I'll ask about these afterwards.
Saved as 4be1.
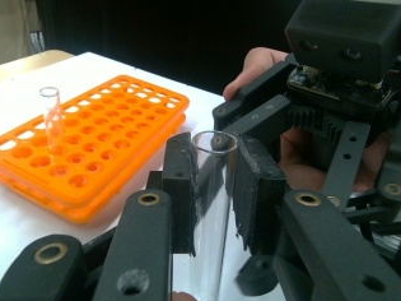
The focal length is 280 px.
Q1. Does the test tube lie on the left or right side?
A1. left

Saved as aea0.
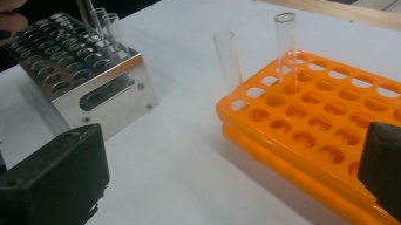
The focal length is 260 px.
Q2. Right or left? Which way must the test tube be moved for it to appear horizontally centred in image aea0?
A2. left

